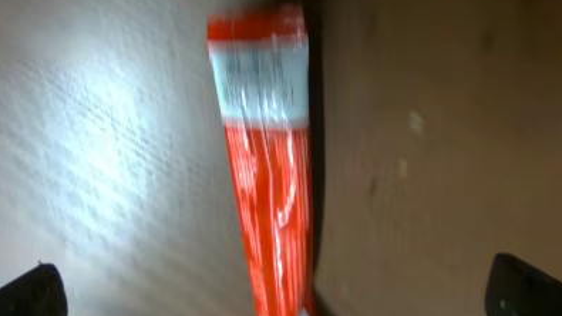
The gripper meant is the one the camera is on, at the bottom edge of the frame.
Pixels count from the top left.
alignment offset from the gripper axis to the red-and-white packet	Left by 0.3 centimetres; up by 4.0 centimetres
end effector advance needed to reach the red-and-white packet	5.7 centimetres
